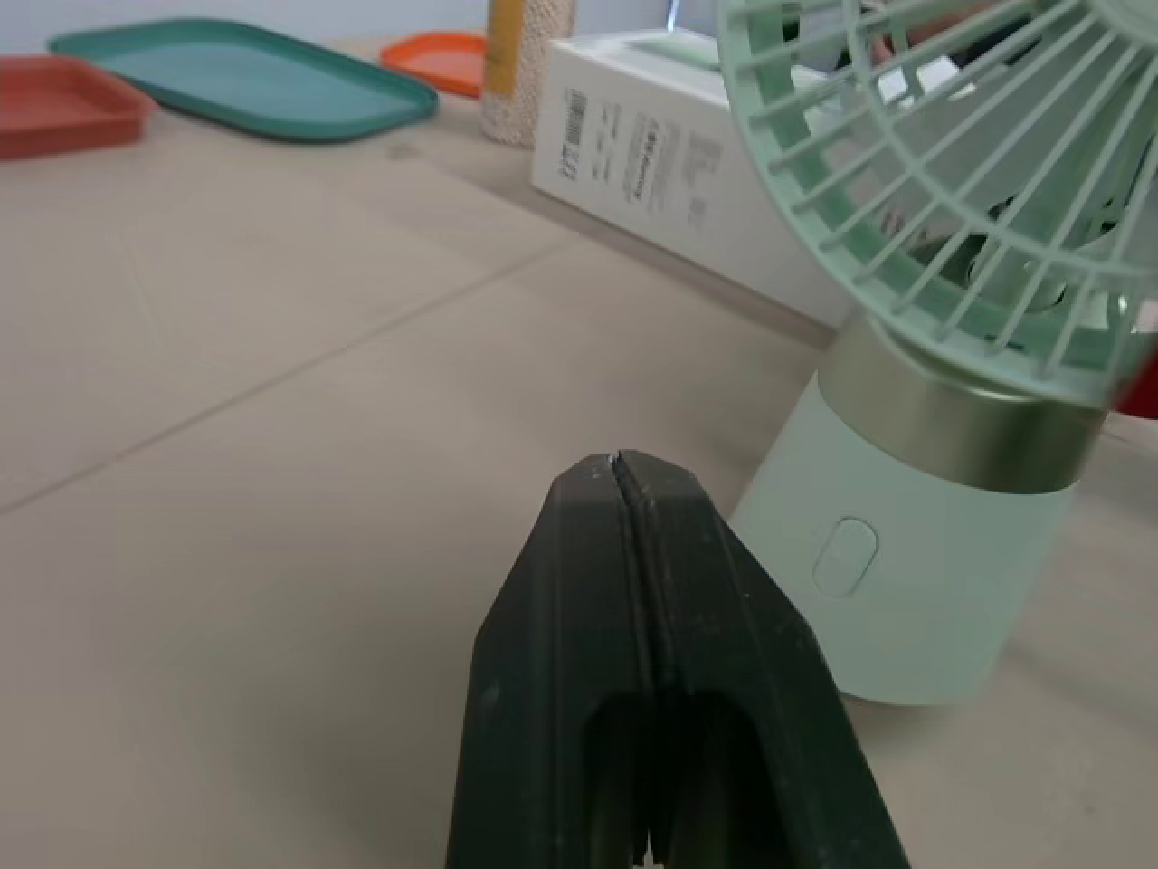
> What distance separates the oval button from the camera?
6.9 inches
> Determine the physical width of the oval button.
0.5 inches
